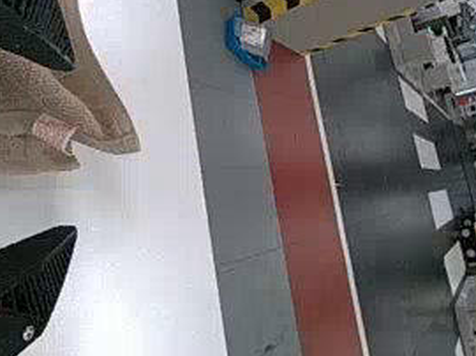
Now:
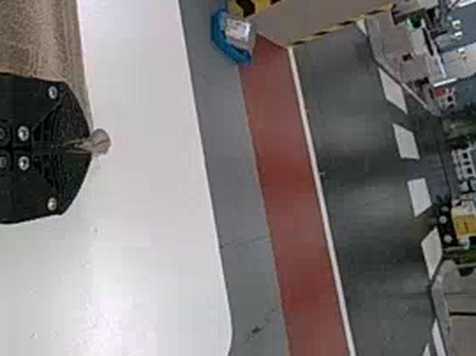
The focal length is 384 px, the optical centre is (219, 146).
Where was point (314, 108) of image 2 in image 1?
[331, 116]
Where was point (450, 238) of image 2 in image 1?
[473, 253]
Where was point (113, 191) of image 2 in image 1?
[88, 205]
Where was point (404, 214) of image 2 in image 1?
[425, 226]
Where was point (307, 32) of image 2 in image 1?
[325, 39]
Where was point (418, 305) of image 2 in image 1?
[440, 323]
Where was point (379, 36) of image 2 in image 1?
[399, 44]
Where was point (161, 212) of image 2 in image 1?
[147, 230]
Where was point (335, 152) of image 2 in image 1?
[352, 162]
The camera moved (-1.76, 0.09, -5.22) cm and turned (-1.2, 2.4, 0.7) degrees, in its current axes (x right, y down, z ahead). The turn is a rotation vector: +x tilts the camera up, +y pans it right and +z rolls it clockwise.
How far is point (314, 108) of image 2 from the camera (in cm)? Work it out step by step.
In image 1: (331, 116)
Lens distortion: small
Without the rotation = (331, 116) rotated by (1.2, -2.4, -0.7) degrees = (314, 107)
Disparity in y = 107 - 108 = -1 px, too small to triangulate
Depth by eye ≈ 325.9 cm
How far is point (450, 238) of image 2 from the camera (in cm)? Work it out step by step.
In image 1: (473, 253)
Lens distortion: small
Without the rotation = (473, 253) rotated by (1.2, -2.4, -0.7) degrees = (450, 239)
Disparity in y = 239 - 238 = 1 px, too small to triangulate
Depth by eye ≈ 747.5 cm
